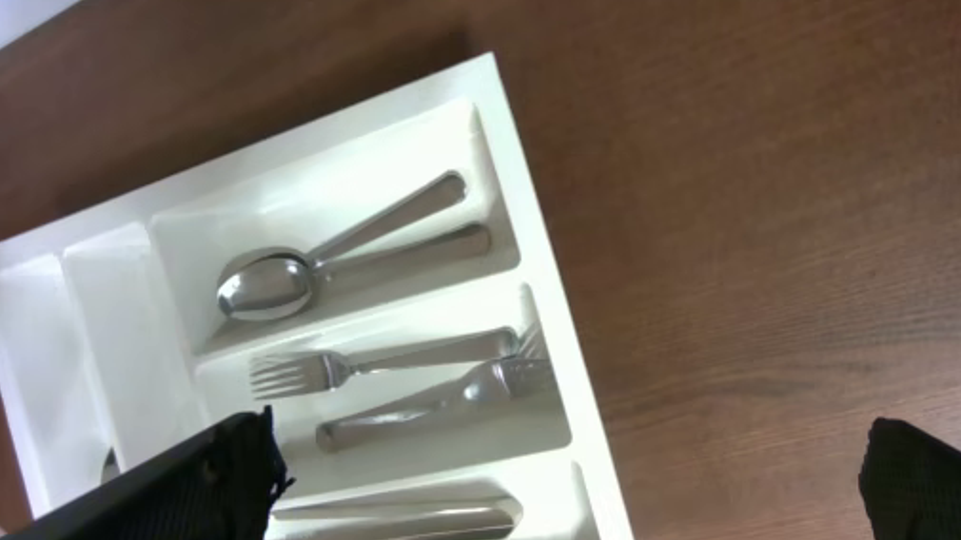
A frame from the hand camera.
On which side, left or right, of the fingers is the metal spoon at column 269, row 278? Left.
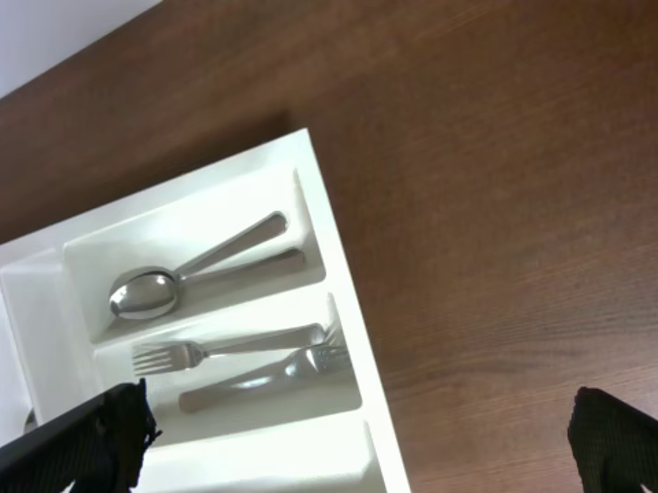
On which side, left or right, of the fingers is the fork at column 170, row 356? Left.
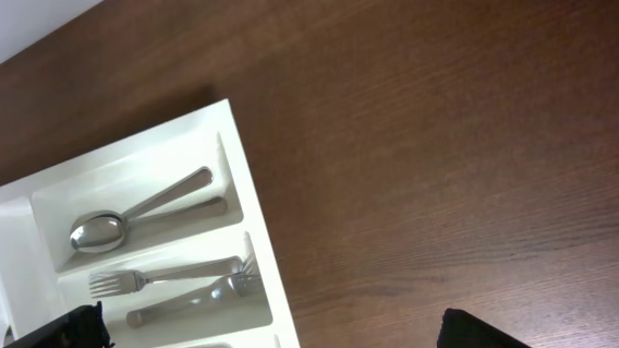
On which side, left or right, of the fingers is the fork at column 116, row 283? Left.
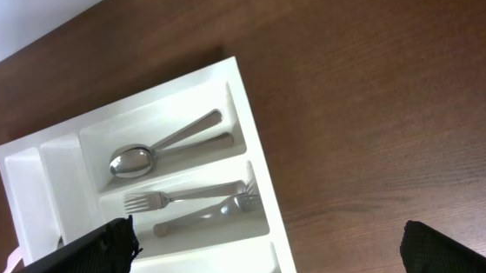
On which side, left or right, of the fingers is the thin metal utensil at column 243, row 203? Left.
